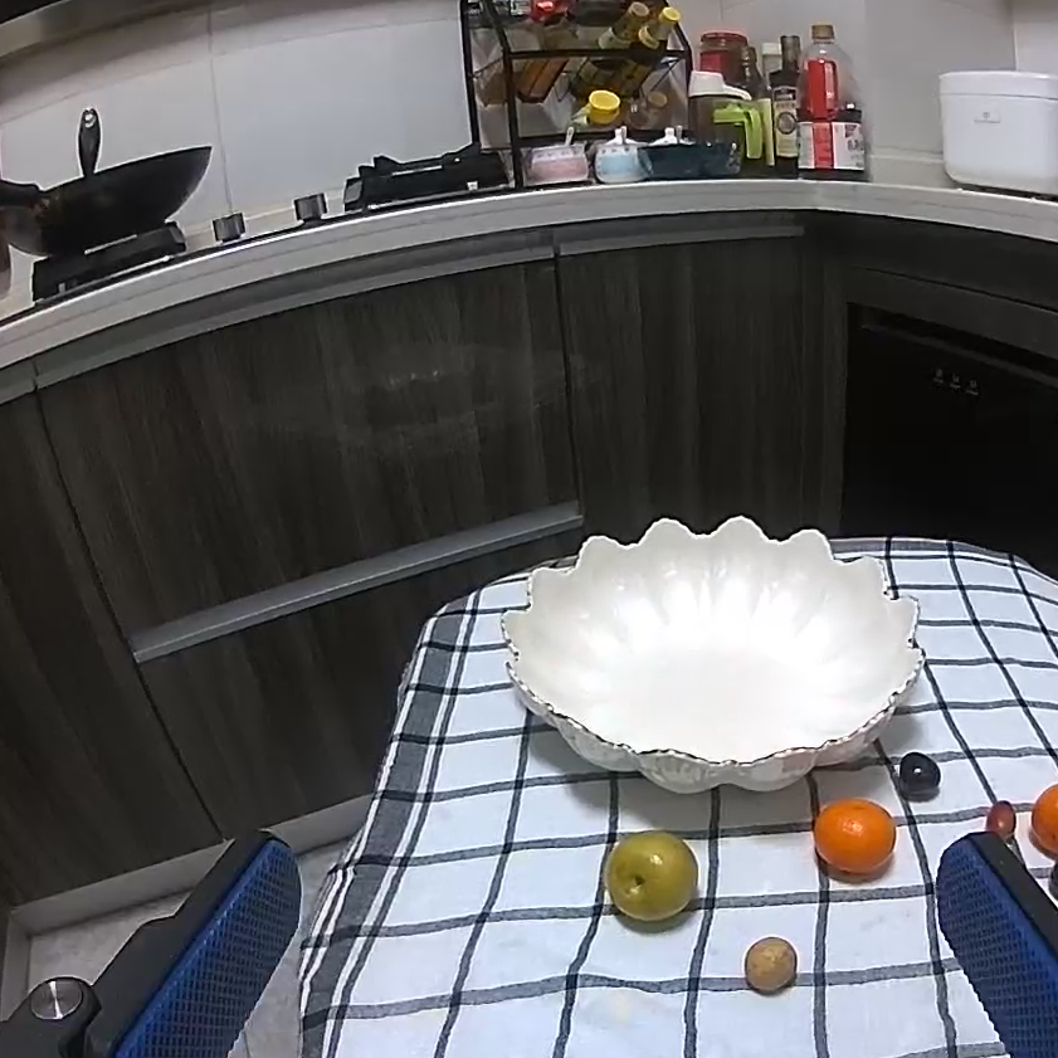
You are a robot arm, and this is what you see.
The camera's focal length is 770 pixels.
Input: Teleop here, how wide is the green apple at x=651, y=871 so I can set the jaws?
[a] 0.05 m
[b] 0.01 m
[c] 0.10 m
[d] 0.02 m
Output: a
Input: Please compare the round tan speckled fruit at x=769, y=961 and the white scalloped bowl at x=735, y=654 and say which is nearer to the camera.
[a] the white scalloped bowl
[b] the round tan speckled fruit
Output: b
